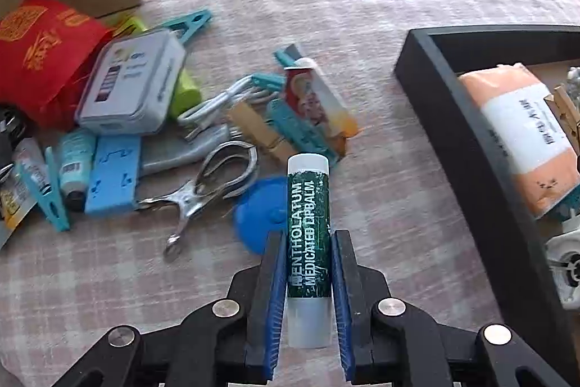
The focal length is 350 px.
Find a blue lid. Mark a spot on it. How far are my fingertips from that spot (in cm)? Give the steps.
Where the fingertips would meet: at (309, 240), depth: about 13.1 cm
Blue lid: at (259, 214), depth: about 19.3 cm
Forward = object depth - fingertip depth = 19.3 - 13.1 = 6.2 cm
Right of the fingertips: about -2.8 cm
Down from the fingertips: about 0.1 cm
Straight-line distance = sqrt(forward^2 + right^2 + down^2) = sqrt(6.2^2 + (-2.8)^2 + 0.1^2) = 6.8 cm
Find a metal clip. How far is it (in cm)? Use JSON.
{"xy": [209, 185], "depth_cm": 19.6}
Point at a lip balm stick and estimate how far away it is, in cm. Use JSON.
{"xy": [308, 236], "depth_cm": 11.3}
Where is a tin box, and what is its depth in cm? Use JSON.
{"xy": [133, 84], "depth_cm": 18.8}
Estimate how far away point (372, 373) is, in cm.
6.3
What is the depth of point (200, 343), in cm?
6.5
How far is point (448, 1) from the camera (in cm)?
33.7
